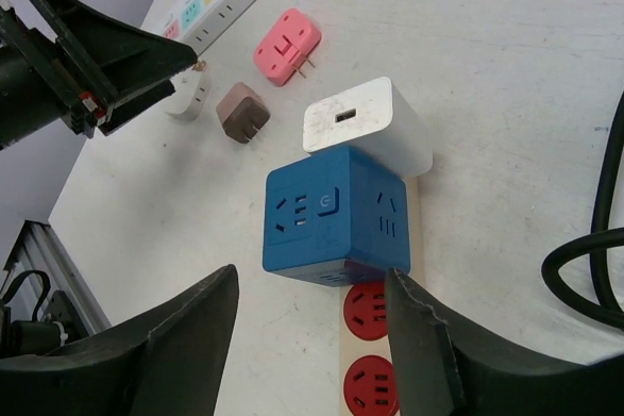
Sideways adjustment for the white charger at (371, 118)? Tell me briefly.
=> From here, 2.8 centimetres right.
Is the arm lined up on the pink adapter at (292, 38), give or take 4 centimetres? (Y/N)
=> N
Which way is the brown plug at (243, 113), left or right of the gripper jaws? Tell me briefly.
=> Left, judging by the image.
Compute the distance along the gripper's forward axis from the finger tips to the white charger at (371, 118). Tell me briefly.
=> About 9.4 centimetres.
